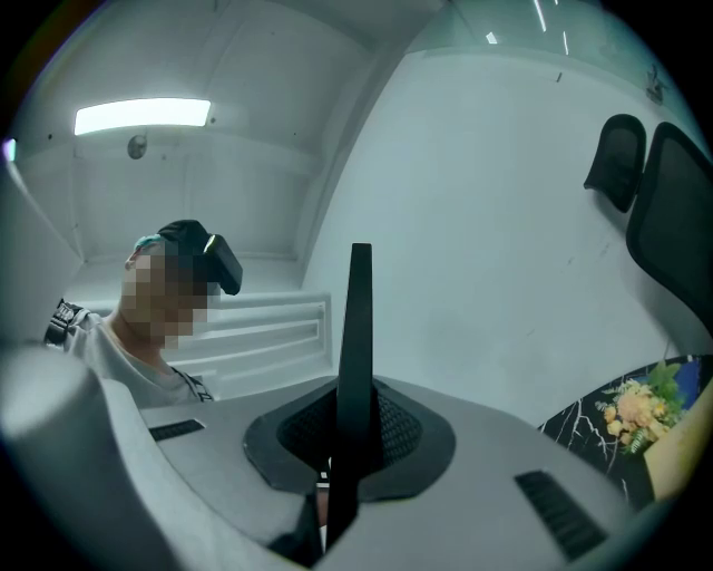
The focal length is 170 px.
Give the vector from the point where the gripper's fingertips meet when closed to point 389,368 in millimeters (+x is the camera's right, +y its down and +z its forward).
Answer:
(186, 397, 788)

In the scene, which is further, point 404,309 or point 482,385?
point 404,309

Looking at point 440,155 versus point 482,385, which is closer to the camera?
point 482,385

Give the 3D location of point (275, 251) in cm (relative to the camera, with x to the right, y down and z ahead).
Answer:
(-111.1, -51.2, 212.2)

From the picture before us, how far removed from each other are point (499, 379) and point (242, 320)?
1.455 meters

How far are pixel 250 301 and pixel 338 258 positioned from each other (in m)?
0.677

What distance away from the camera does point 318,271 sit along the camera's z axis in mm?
1480

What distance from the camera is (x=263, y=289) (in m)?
1.708

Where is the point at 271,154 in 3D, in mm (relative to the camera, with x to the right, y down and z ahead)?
(-837, -1307, 1268)

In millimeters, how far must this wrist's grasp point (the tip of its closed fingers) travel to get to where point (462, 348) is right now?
681

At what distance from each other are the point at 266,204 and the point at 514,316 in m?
2.300

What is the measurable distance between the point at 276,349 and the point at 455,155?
175.2 cm

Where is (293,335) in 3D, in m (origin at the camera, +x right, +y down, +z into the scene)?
(-0.591, 0.423, 1.468)

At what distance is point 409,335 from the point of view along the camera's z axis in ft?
2.609

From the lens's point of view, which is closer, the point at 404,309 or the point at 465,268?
the point at 465,268

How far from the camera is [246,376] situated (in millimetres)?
1059

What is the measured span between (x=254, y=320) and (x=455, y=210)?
4.472 ft

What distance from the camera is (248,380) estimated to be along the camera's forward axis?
1044 millimetres

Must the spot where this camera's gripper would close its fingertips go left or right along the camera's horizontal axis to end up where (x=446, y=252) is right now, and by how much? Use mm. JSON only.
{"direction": "right", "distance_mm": 375}

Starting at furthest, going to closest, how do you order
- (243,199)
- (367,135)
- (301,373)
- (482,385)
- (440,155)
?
(243,199), (301,373), (367,135), (440,155), (482,385)

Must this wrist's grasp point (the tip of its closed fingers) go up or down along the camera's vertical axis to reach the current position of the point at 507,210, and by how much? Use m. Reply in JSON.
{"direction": "up", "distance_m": 0.335}

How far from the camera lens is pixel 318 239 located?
1469 millimetres

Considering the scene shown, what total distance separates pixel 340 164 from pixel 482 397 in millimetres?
2039

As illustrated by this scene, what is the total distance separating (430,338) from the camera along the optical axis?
71.1 cm

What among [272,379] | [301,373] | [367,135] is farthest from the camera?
[301,373]

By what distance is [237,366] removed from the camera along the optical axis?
1.076 metres

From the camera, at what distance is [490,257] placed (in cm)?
51.4
